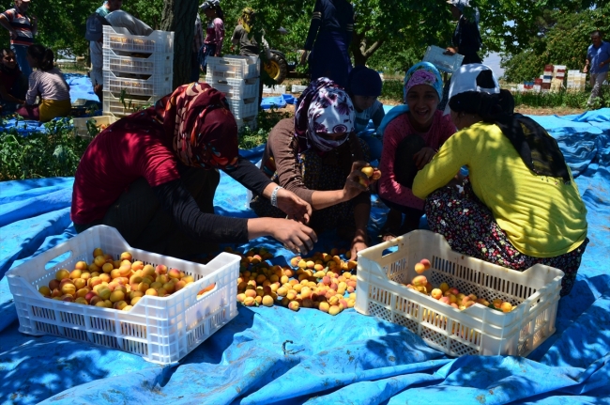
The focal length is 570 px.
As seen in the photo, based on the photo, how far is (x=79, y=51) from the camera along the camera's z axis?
19828 mm

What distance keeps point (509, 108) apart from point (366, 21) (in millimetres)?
9591

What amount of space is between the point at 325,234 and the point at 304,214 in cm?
90

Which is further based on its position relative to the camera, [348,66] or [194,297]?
[348,66]

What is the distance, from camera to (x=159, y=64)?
265 inches

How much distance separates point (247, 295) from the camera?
3039 millimetres

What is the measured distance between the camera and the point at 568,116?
9422 mm

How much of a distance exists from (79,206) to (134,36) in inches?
164

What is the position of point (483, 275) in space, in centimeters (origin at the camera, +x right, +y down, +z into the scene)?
(97, 40, 311)

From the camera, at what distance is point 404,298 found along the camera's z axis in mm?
2760

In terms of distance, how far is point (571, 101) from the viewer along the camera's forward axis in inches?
480

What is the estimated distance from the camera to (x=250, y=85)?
24.3ft

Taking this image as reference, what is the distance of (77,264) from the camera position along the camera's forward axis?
9.55ft

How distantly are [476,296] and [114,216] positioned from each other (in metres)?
2.03

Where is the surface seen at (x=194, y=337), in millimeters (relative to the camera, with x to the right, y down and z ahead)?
(-495, 607, 2564)

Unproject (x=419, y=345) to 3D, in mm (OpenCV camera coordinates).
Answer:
(535, 669, 2680)

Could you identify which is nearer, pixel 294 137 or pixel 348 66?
pixel 294 137

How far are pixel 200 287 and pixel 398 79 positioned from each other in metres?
20.1

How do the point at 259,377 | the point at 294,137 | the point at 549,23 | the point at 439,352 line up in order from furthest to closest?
1. the point at 549,23
2. the point at 294,137
3. the point at 439,352
4. the point at 259,377

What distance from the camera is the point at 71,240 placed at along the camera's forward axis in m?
2.92

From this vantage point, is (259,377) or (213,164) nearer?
(259,377)

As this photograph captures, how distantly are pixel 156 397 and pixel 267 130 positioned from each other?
19.1 feet

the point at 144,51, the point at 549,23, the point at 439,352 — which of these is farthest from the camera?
the point at 549,23
